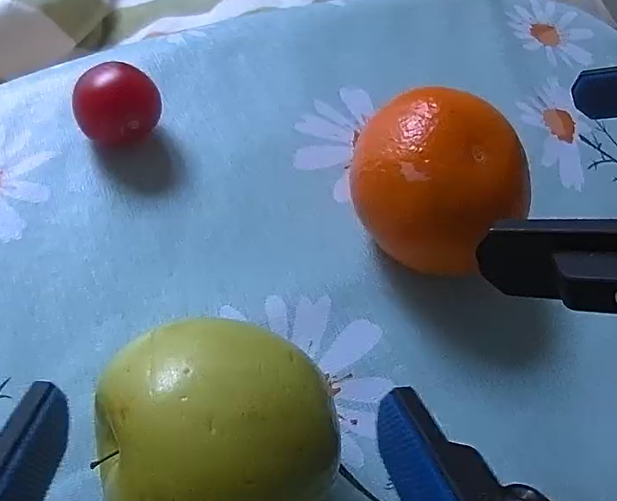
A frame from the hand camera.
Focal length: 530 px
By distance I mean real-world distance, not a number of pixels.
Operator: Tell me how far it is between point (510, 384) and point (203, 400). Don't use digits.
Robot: Four inches.
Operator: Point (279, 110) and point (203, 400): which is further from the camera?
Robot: Point (279, 110).
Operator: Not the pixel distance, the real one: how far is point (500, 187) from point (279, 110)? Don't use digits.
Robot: Four inches.
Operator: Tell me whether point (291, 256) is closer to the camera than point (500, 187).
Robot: No.
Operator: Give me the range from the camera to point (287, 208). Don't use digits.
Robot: Seven inches.
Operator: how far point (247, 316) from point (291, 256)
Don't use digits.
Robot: One inch.
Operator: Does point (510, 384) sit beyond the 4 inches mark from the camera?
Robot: Yes.
